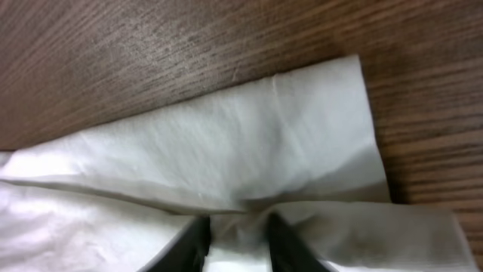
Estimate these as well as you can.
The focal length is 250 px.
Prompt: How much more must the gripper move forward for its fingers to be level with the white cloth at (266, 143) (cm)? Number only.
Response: 1.0

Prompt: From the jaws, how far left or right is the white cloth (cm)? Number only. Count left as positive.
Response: -1.0

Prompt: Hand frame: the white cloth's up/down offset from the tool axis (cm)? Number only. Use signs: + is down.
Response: -3.0

